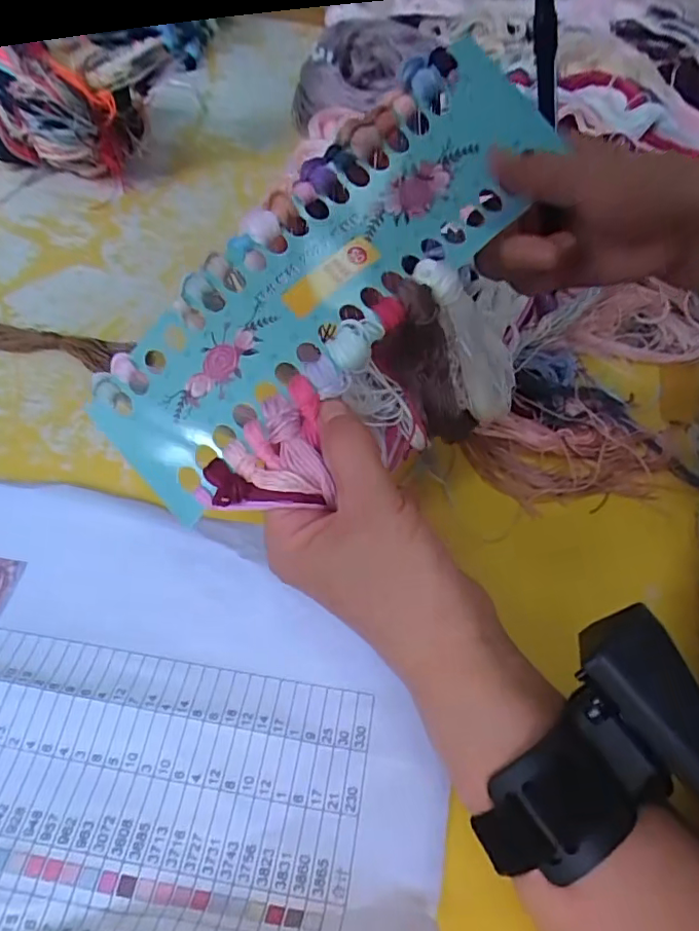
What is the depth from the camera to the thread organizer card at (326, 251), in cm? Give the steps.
Opposite edges: (127, 463), (517, 85)
Real span across the line of sight: about 25.3 cm
Apparent span = sqrt((517 - 127)^2 + (463 - 85)^2) = 543 px
Focal length: about 580 px
Distance from the camera = focal length * real span / apparent span = 580 * 25.3 / 543 = 27.0 cm
